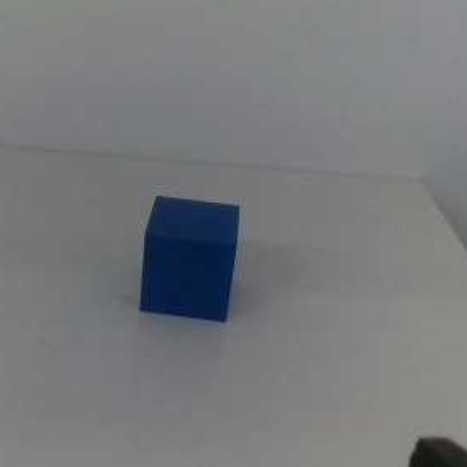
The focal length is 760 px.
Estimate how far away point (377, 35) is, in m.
0.594
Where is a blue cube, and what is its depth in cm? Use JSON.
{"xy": [191, 258], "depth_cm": 42.1}
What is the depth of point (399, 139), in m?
0.633
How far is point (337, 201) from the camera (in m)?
0.601
